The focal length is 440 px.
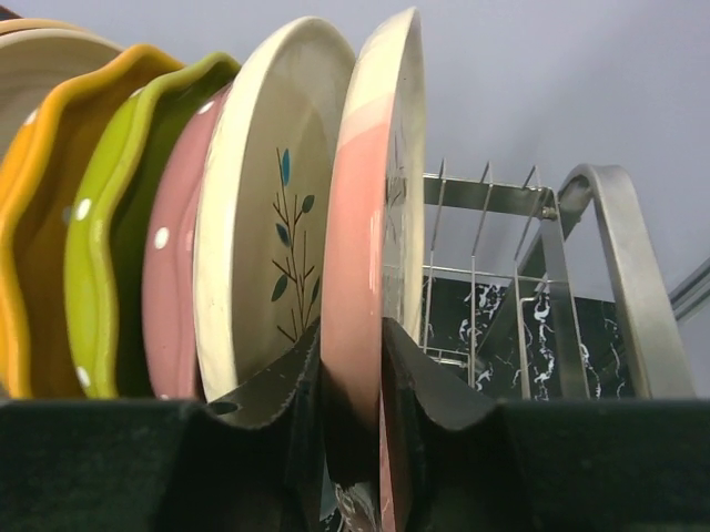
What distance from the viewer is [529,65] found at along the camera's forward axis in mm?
400

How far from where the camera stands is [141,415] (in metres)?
0.03

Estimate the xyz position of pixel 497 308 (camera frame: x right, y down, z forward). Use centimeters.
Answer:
(21.2, 5.8, 66.7)

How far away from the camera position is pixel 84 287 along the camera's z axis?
127 mm

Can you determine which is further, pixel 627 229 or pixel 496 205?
pixel 496 205

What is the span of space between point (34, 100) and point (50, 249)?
0.241 feet

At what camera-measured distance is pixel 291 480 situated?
7.9 centimetres

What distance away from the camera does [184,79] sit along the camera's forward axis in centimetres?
15.8

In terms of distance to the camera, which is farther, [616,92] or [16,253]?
[616,92]

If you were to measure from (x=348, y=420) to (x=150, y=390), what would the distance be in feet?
0.24

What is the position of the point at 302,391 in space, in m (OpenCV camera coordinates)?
(-0.012, 0.025, 0.089)

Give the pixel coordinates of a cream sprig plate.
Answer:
(261, 222)

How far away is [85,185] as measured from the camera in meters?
0.13

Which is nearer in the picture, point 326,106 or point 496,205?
point 326,106

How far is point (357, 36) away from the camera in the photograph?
403 mm

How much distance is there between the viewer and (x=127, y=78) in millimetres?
166

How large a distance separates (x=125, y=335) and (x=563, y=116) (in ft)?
1.47

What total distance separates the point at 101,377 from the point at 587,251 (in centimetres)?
60.9
